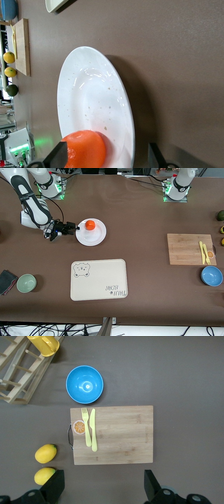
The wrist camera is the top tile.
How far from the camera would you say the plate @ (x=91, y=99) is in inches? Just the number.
10.3
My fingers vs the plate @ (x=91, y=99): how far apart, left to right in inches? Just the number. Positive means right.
-1.4
